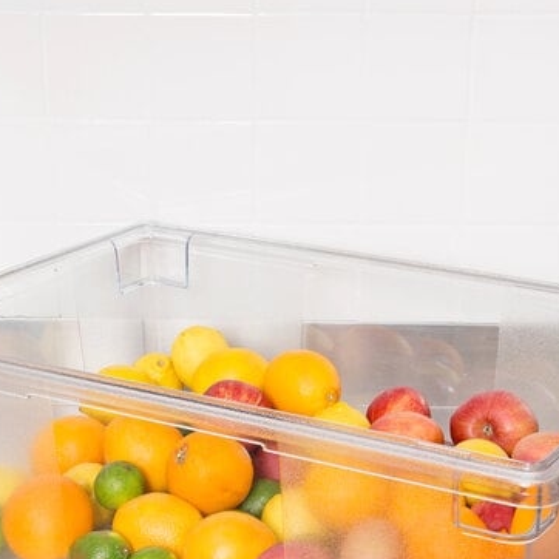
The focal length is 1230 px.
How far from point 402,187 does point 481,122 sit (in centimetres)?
10

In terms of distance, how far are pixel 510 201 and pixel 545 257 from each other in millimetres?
69

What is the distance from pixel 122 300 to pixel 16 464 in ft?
1.06

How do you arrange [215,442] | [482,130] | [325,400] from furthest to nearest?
[482,130]
[325,400]
[215,442]

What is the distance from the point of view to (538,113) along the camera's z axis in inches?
48.7

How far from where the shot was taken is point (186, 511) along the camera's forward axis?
0.90 m

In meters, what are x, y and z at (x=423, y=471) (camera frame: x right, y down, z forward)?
(0.09, 0.12, 0.75)

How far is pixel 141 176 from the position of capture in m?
1.28

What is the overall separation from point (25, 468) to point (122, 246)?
1.11 ft

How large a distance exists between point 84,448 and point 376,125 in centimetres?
47

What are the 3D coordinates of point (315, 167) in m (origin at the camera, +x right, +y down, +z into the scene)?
(0.04, -0.11, 1.26)

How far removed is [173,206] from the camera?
1.28m

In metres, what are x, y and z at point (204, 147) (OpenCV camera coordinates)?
(-0.08, -0.13, 1.27)

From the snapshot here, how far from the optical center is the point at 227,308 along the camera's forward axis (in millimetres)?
1235

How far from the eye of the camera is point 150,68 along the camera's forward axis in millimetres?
1250

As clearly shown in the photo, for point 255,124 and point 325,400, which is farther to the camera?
point 255,124

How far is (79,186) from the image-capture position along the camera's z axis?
128 centimetres

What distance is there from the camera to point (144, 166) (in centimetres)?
128

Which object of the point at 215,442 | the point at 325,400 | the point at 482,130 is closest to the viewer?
the point at 215,442

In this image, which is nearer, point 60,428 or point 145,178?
point 60,428

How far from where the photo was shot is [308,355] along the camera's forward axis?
1.07 meters

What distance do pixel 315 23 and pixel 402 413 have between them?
45cm

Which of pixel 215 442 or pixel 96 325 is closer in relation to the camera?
pixel 215 442
